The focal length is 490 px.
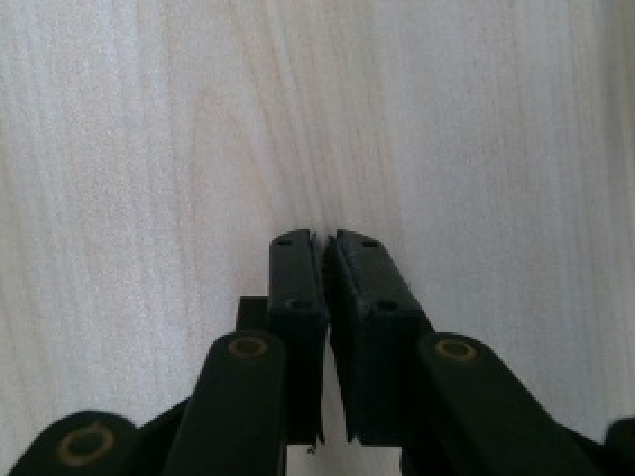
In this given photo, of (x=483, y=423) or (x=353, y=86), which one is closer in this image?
(x=483, y=423)

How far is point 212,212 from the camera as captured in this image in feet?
0.357

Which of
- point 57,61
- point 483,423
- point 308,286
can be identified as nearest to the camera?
point 483,423

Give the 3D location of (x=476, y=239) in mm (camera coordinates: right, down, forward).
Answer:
(36, 0, 114)

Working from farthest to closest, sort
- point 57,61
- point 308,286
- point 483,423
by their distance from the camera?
1. point 57,61
2. point 308,286
3. point 483,423

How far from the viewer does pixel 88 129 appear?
10.5 cm

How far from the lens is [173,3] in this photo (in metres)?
0.103

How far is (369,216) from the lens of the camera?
112 millimetres

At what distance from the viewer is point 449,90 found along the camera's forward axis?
11.0cm

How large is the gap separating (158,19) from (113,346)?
0.246 ft

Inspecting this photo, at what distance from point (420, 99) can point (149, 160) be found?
62 mm

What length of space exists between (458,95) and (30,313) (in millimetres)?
110

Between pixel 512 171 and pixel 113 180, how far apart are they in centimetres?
9.0

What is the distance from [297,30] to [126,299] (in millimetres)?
72

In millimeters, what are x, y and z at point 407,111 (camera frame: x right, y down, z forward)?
(20, -28, 109)

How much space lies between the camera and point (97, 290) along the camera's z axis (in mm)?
109

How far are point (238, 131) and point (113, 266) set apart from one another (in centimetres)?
4.2

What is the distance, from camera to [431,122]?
0.110 meters

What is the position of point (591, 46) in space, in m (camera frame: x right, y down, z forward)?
(0.059, -0.042, 0.110)

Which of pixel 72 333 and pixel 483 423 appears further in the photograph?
pixel 72 333

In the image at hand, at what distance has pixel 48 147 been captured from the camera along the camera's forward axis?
0.104 m

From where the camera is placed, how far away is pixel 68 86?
4.07 inches

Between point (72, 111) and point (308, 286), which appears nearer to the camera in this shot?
point (308, 286)
